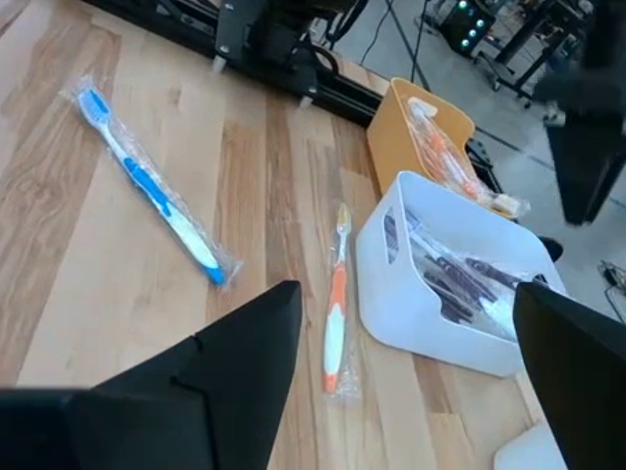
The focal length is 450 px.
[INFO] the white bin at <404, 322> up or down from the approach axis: Down
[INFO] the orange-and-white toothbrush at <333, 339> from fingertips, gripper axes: Left: 1.4 inches / down: 5.7 inches / forward: 7.5 inches
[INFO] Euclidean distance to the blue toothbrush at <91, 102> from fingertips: 13.3 inches
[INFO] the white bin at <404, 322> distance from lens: 13.8 inches
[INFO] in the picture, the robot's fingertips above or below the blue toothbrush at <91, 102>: Below
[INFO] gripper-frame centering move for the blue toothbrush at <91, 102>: Left: 8.7 inches / up: 0.9 inches
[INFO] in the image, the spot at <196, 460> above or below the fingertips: Below
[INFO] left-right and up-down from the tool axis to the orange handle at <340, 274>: Left: 1.3 inches / down: 4.9 inches
